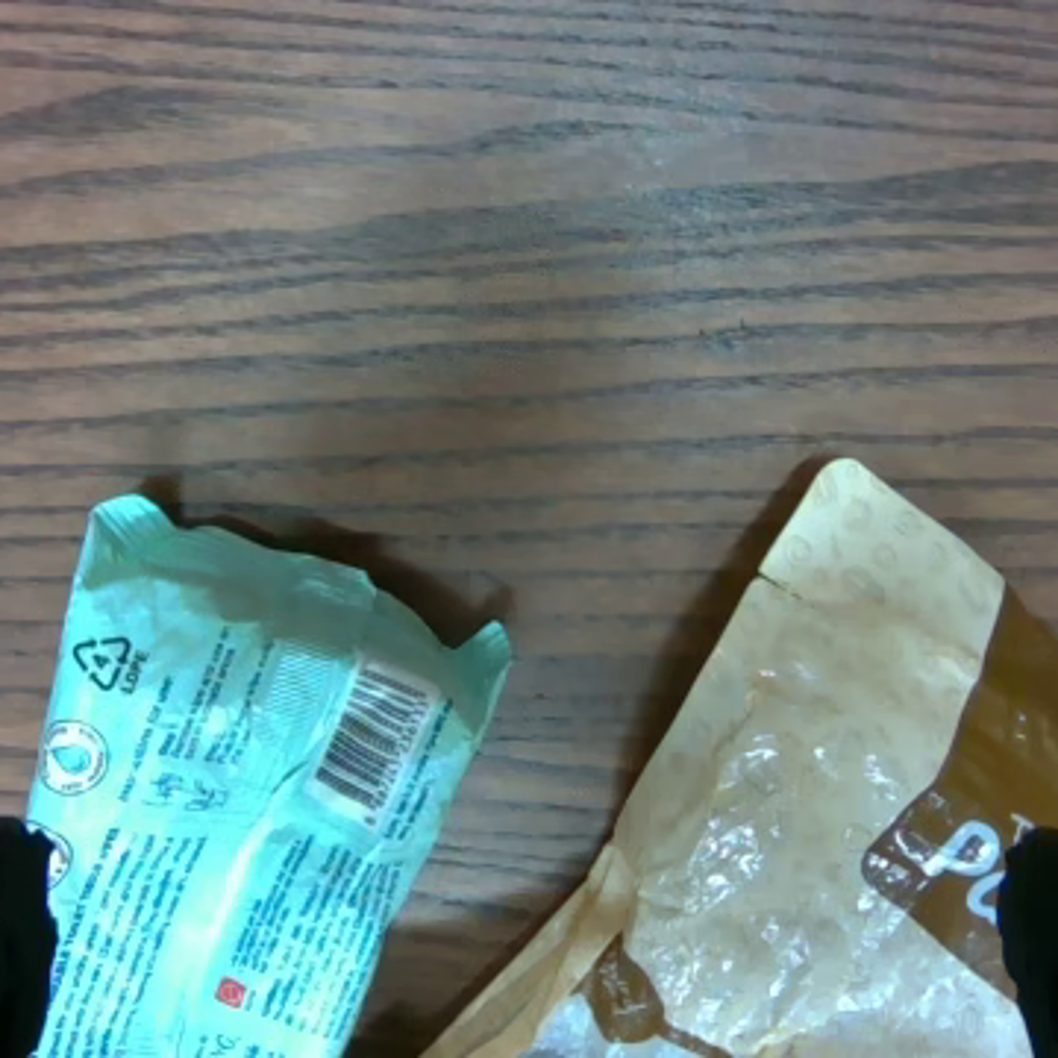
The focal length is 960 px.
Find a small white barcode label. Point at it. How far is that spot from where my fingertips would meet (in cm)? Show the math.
Where the fingertips would meet: pixel (544, 875), depth ≈ 9.5 cm
Small white barcode label: pixel (395, 700), depth ≈ 16.8 cm
Forward = object depth - fingertip depth = 16.8 - 9.5 = 7.3 cm
Right of the fingertips ≈ -2.7 cm
Down from the fingertips ≈ -0.4 cm
Straight-line distance = sqrt(forward^2 + right^2 + down^2) = sqrt(7.3^2 + (-2.7)^2 + (-0.4)^2) = 7.8 cm
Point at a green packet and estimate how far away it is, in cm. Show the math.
Position in the image: (265, 715)
Opposite edges: (40, 760), (411, 885)
Apparent size = sqrt((411 - 40)^2 + (885 - 760)^2) = 391 px
Real size ≈ 6.9 cm
Distance from the camera = focal length * real size / apparent size = 960 * 6.9 / 391 = 16.9 cm
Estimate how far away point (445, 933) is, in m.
0.203
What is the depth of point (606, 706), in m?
0.192
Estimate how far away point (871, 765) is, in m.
0.164
